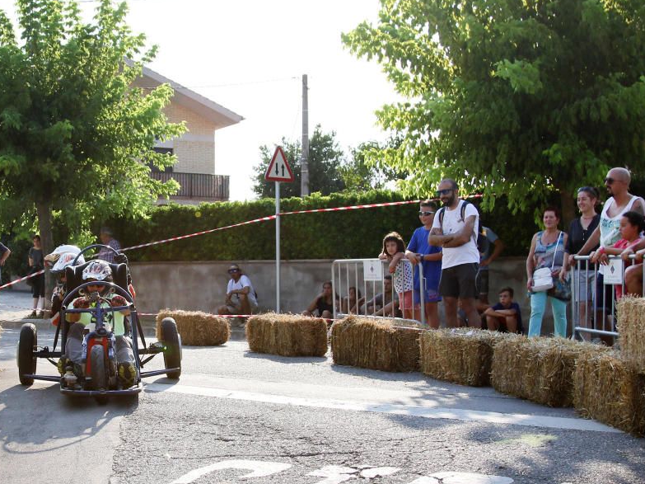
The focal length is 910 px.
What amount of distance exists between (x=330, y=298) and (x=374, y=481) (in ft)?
35.7

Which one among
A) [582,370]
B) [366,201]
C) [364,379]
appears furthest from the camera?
[366,201]

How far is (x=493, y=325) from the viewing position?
12.3 metres

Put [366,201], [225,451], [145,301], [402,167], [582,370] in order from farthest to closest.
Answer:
[145,301]
[366,201]
[402,167]
[582,370]
[225,451]

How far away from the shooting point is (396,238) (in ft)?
38.0

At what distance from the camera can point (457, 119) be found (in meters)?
11.5

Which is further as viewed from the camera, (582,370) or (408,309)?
(408,309)

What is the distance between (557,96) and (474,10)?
1.62 metres

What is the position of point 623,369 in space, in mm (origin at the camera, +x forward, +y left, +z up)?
(5861, -1932, -819)

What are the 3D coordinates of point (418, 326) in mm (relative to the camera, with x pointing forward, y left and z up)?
(9644, -1012, -900)

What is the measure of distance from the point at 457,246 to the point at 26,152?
10.8 metres

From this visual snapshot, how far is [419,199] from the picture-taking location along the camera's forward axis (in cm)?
1345

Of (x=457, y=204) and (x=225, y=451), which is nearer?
(x=225, y=451)

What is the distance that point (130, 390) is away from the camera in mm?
6967

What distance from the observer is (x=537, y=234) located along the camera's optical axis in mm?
10195

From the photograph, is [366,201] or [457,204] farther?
[366,201]

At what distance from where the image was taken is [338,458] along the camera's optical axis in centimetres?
512

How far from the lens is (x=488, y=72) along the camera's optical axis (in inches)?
459

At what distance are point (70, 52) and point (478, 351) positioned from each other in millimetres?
12620

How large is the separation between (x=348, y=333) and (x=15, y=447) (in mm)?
4619

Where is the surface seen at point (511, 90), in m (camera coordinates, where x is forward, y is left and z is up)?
(11.36, -2.35, 1.88)

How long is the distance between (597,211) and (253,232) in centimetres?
852

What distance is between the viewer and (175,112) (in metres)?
38.3
